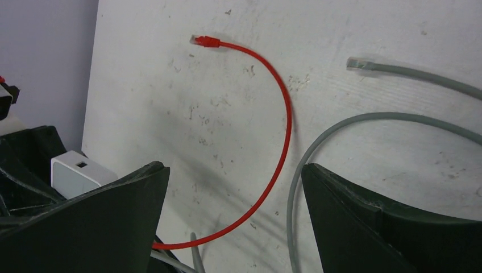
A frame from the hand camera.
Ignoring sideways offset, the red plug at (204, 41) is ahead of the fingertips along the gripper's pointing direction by 26.0 cm.
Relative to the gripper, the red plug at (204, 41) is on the left.
